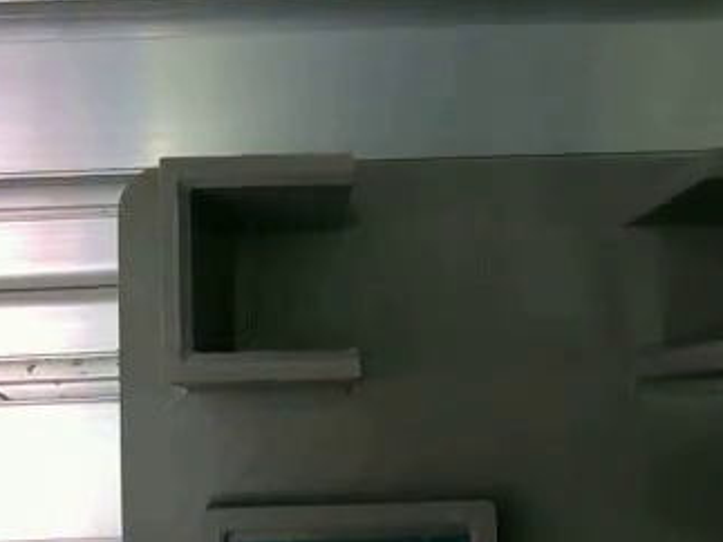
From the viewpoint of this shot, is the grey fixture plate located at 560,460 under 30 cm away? Yes
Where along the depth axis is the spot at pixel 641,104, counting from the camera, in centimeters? 20.5 cm
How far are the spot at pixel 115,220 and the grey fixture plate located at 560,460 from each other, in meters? 0.109 m
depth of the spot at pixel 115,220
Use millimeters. 194 mm
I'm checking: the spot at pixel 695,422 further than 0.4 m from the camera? No
